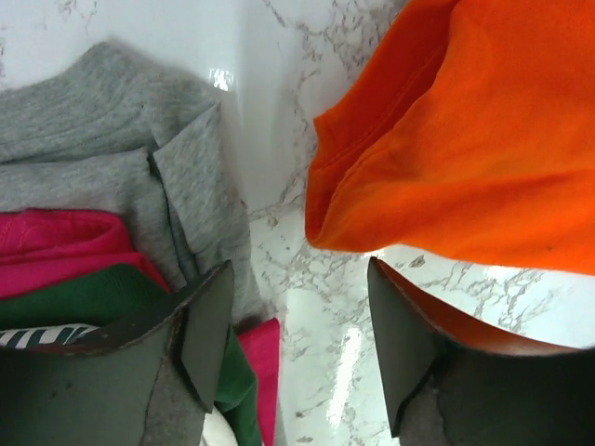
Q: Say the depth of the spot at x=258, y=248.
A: I'd say 6.9 in.
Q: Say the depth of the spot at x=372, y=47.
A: I'd say 5.4 in.
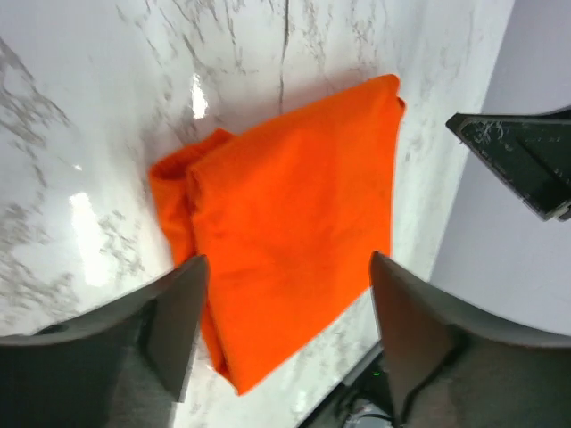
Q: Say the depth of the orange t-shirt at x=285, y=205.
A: I'd say 9.1 in.
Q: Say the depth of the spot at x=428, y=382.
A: I'd say 3.1 in.
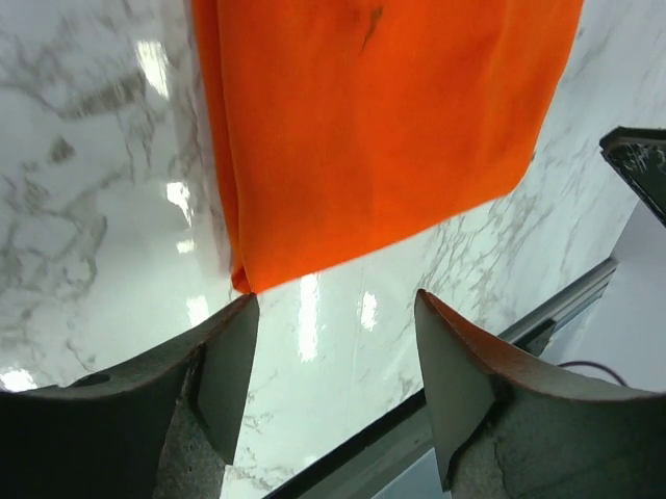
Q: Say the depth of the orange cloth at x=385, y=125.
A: I'd say 6.7 in.
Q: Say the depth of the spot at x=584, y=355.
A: I'd say 30.3 in.
